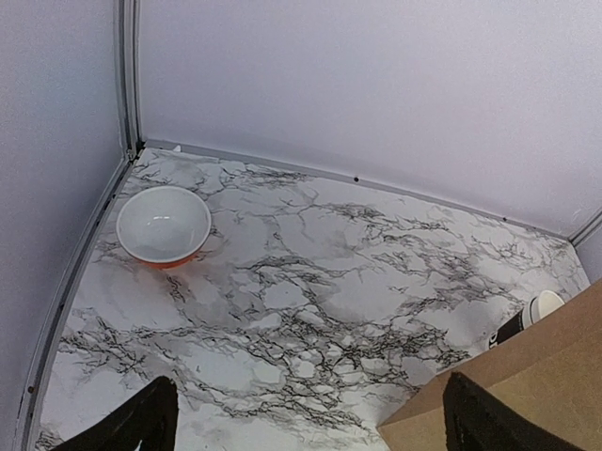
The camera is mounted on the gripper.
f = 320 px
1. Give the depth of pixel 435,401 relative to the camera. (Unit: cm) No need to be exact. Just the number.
26
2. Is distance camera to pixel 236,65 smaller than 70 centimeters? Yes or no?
Yes
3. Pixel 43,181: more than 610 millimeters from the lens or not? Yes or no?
No
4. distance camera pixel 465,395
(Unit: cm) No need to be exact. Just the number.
8
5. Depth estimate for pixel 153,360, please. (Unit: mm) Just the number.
303
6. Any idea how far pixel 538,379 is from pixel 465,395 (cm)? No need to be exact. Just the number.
14
